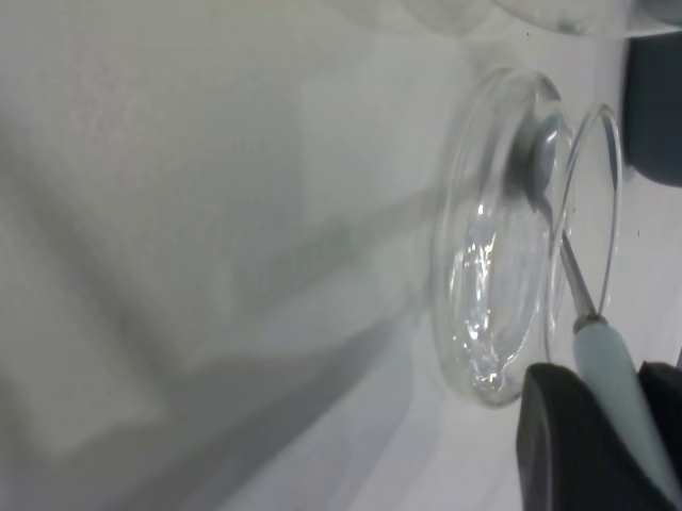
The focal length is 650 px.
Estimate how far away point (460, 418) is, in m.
0.188
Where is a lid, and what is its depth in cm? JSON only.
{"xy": [507, 172], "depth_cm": 18.8}
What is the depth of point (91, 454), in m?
0.079
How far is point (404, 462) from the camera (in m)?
0.157
